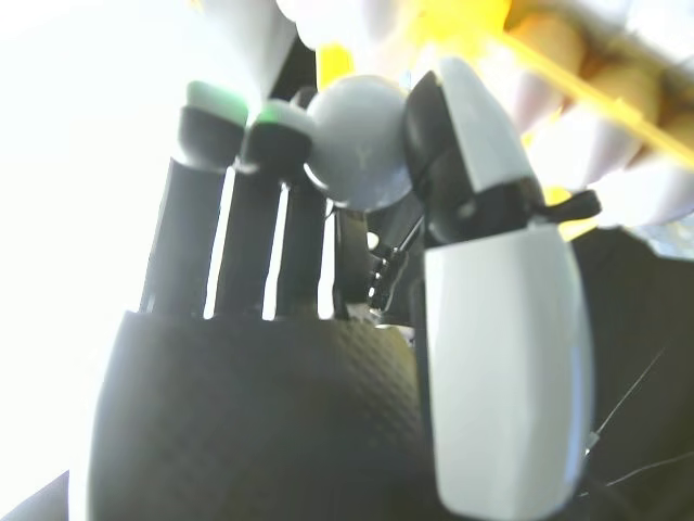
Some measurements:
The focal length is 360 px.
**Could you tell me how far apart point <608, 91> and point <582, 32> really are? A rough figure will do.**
around 3 centimetres

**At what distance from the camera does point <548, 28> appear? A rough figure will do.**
around 17 centimetres

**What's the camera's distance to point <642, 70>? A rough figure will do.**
around 17 centimetres

